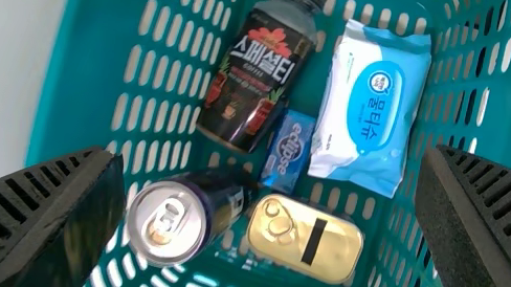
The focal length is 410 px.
Question: narrower than 88 mm, the can seen at [185, 211]? Write 1 for yes and 0 for no.
Answer: 1

Question: What's the as-the-crow-flies distance from the dark bottle seen at [260, 67] to the small blue box seen at [290, 148]? Roughly is fine.
Answer: 86 mm

